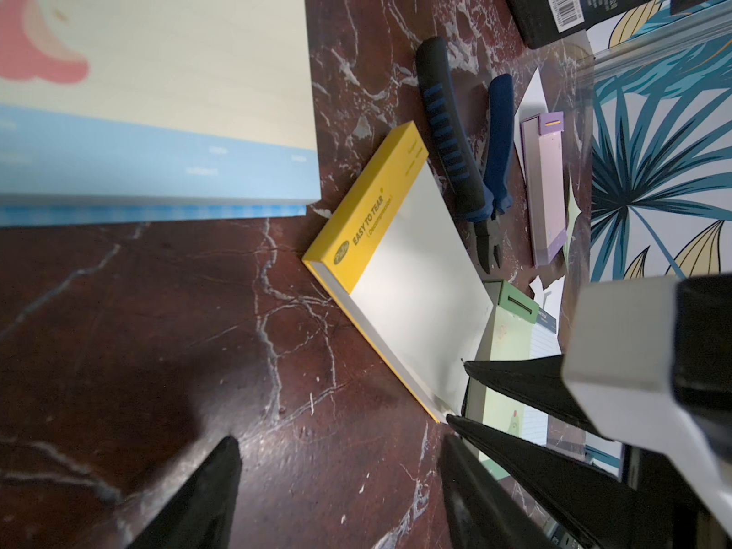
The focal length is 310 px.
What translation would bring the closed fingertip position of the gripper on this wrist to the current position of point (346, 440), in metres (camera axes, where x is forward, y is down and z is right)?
(0.055, 0.026, -0.001)

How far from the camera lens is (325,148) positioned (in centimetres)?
13.9

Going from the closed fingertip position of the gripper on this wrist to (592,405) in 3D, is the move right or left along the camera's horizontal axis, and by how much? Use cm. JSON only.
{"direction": "right", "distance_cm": 6.3}

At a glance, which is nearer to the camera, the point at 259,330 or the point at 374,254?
the point at 259,330

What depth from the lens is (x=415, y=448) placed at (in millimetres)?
194

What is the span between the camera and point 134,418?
0.279 ft

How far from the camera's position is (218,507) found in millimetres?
76

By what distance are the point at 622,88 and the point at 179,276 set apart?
875 millimetres

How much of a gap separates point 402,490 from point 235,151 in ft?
0.627

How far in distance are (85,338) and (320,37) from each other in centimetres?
14.1

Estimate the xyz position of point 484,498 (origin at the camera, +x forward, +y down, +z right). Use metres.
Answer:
(0.071, 0.047, 0.026)

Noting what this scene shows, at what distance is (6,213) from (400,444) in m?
0.191

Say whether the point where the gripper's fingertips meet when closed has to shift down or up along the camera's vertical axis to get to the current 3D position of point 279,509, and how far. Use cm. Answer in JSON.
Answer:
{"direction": "down", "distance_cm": 3.9}

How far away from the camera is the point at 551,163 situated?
0.354m

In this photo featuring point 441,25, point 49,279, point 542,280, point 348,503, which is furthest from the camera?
point 542,280

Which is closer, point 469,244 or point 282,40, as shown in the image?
point 282,40

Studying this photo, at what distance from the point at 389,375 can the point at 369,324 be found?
0.044 metres

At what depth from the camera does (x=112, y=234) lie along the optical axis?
0.265 feet

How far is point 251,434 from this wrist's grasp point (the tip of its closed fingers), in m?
0.039

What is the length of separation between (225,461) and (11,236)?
0.245 feet

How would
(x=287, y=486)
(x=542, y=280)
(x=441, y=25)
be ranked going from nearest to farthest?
(x=287, y=486) < (x=441, y=25) < (x=542, y=280)

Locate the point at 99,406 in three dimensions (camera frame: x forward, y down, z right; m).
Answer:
(0.079, 0.034, -0.074)

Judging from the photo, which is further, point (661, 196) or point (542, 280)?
point (661, 196)

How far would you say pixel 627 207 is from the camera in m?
0.643

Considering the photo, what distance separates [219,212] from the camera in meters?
0.102

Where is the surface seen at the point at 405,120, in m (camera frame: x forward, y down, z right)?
(0.183, -0.085, 0.022)

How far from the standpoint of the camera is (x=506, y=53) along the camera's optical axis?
0.300 meters
